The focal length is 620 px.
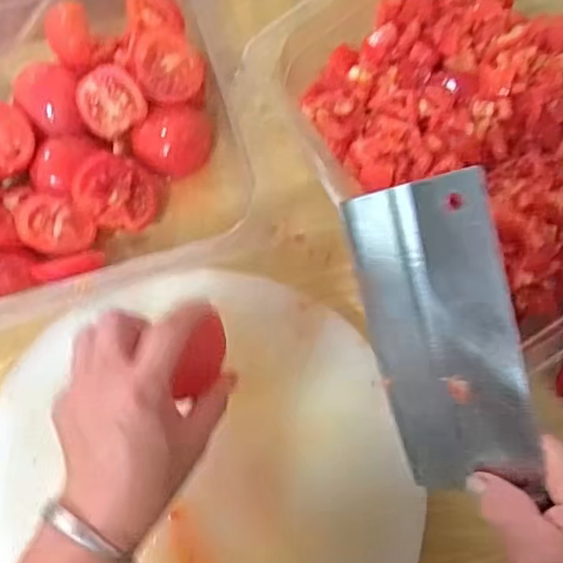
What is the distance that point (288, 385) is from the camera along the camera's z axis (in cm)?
51.7

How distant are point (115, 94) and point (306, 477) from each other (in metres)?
0.35

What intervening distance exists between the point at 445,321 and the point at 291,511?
243 millimetres

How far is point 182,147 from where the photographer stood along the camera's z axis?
53.8 centimetres

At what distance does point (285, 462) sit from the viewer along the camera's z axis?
511 mm

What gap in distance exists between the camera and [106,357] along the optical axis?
36.8 centimetres

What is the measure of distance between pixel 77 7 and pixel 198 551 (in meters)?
0.45

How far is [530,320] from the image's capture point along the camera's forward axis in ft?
1.62

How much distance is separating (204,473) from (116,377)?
182 millimetres

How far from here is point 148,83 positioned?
1.701ft

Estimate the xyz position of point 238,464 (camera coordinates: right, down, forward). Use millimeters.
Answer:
(-36, 156, 509)

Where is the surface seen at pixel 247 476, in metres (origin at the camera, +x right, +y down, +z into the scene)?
(-0.028, 0.166, 0.507)

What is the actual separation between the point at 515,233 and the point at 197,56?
0.950 feet

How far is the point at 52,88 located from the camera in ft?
1.78

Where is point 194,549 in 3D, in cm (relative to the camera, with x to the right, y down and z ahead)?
(-7.1, 22.3, 49.5)

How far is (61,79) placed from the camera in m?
0.54

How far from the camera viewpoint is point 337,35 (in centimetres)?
50.2
